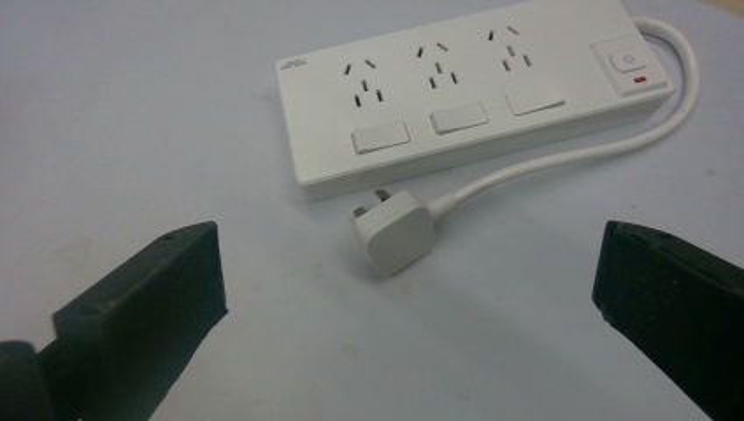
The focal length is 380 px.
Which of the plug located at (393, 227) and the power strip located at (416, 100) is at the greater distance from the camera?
The power strip is the more distant one.
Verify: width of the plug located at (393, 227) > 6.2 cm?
no
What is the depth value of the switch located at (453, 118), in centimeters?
20.6 cm from the camera.
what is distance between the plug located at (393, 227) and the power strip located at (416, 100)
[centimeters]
I'd say 7.9 cm.
